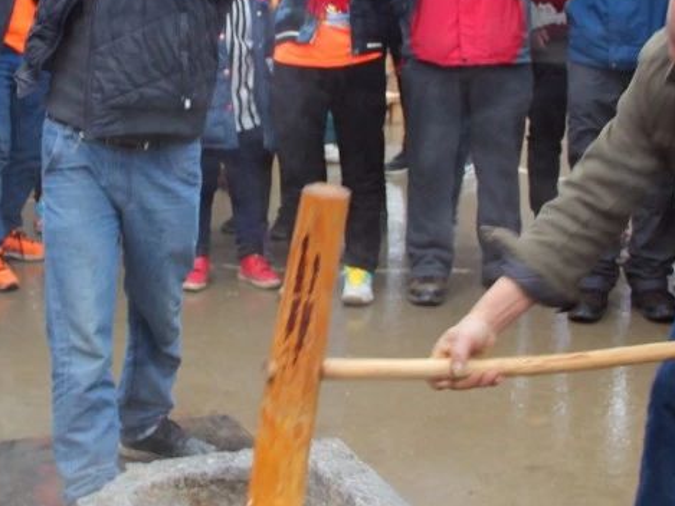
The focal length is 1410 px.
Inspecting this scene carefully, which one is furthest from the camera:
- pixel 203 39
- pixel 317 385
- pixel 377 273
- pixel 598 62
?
pixel 377 273

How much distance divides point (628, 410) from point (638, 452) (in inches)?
15.7

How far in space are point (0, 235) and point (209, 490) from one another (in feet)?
11.2

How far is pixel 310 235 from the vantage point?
252cm

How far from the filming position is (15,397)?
191 inches

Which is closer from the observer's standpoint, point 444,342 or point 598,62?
point 444,342

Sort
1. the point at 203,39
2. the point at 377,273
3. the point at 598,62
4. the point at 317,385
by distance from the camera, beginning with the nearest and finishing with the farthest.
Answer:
the point at 317,385
the point at 203,39
the point at 598,62
the point at 377,273

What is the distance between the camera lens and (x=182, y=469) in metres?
3.01

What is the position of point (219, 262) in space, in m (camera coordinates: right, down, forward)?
(-0.55, 0.04, 6.55)

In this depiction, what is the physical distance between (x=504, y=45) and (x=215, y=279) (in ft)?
5.45

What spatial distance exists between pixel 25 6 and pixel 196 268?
4.51 ft

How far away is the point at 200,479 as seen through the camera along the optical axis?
302cm

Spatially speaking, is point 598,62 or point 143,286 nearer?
point 143,286

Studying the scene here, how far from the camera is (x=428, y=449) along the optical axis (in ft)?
14.7

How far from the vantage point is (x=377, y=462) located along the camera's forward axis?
438 cm

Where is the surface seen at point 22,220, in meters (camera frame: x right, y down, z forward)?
(-1.54, -0.16, 6.82)

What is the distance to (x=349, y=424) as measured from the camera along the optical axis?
183 inches

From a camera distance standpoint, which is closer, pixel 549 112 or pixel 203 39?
pixel 203 39

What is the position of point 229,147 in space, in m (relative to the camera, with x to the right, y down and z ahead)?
(-0.46, -0.45, 5.99)

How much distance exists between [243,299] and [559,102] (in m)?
1.59

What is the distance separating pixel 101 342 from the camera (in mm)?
3578

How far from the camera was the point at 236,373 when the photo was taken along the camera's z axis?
513 centimetres

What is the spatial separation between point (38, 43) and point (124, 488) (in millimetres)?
1323
